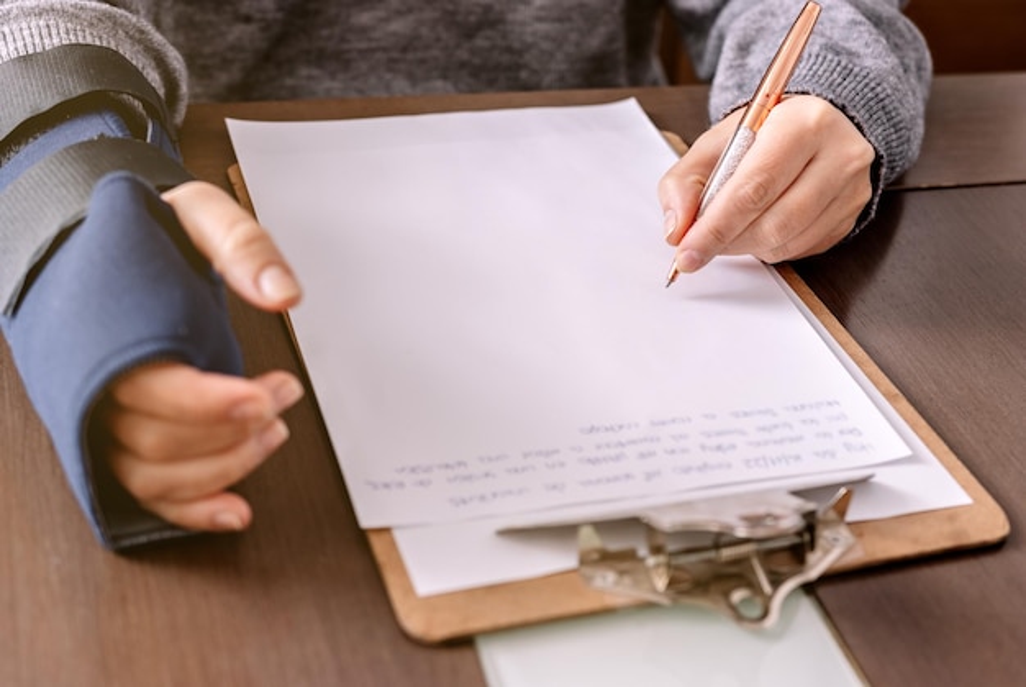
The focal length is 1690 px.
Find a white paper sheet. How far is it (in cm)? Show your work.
Pixel: (543, 338)
Edges: (248, 187), (962, 502)
Size in the image = sqrt((962 - 248)^2 + (502 - 187)^2) = 780 px
True size: about 34.2 cm
Distance from the camera = focal length * true size / size in the image = 1690 * 34.2 / 780 = 74.1 cm
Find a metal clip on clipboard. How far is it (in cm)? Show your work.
Pixel: (725, 553)
Edges: (581, 569), (853, 536)
Size in the image = sqrt((853 - 581)^2 + (569 - 536)^2) = 274 px
True size: about 10.2 cm
Distance from the camera = focal length * true size / size in the image = 1690 * 10.2 / 274 = 62.9 cm
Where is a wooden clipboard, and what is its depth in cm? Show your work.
Pixel: (589, 599)
Edges: (385, 586), (969, 474)
Size in the image = sqrt((969 - 385)^2 + (586 - 474)^2) = 595 px
True size: about 21.7 cm
Distance from the camera = focal length * true size / size in the image = 1690 * 21.7 / 595 = 61.6 cm
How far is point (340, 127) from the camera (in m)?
0.913
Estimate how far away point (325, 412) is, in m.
0.684
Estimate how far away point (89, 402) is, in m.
0.591
